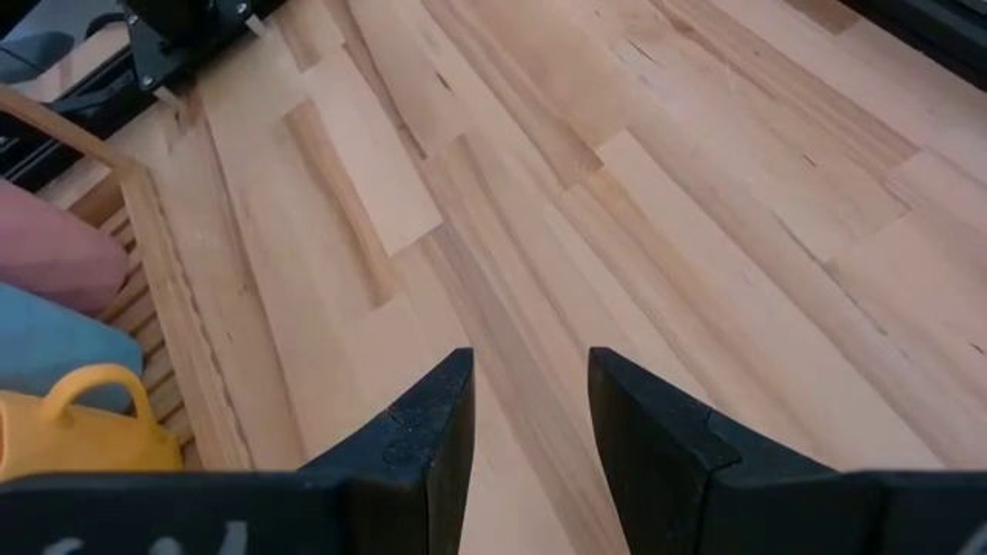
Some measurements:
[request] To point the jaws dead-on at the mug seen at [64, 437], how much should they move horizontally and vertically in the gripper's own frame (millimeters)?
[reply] left 213 millimeters, down 96 millimeters
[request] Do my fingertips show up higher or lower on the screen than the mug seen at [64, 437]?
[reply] higher
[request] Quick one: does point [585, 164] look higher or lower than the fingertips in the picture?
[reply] higher
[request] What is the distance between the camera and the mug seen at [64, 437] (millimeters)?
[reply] 236 millimeters
